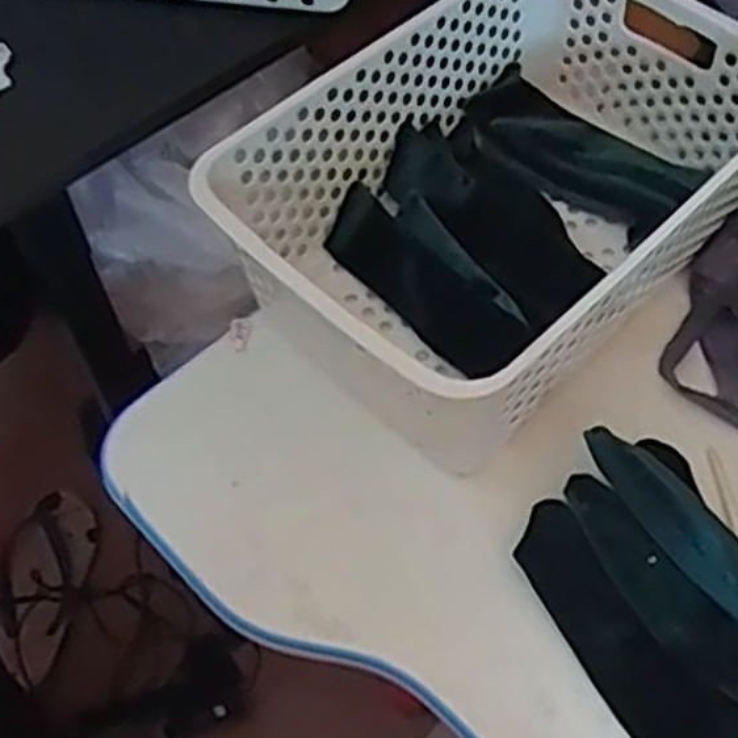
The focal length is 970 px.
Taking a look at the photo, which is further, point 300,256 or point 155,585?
point 155,585

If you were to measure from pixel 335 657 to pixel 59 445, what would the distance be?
975 millimetres

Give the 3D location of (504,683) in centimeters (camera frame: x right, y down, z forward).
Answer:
(6.5, 14.6, 46.9)

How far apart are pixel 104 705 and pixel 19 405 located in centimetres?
41.0

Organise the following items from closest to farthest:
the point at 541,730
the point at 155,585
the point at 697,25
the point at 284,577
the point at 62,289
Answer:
the point at 541,730 < the point at 284,577 < the point at 697,25 < the point at 62,289 < the point at 155,585

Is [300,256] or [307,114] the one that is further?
[300,256]

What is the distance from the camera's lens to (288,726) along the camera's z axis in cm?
106.9

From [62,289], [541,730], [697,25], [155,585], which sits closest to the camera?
[541,730]

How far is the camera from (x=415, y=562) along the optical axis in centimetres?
50.0

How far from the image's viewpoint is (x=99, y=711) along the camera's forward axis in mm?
1111

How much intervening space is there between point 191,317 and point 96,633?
22.74 inches

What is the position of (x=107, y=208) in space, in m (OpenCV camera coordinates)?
(-0.160, -0.100, 0.606)

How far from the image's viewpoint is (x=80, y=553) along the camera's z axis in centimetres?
120.8

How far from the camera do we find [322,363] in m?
0.56

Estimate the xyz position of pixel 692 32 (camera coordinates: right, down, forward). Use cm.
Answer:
(20.4, -21.2, 58.1)

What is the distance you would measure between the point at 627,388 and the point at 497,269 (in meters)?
0.12

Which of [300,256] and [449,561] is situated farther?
[300,256]

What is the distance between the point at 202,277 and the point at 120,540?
2.014 ft

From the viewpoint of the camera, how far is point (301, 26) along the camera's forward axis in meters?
0.60

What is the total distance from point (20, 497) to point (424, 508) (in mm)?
1010

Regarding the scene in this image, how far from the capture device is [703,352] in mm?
546

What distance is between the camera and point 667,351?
0.55 metres

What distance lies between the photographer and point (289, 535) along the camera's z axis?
1.707 ft
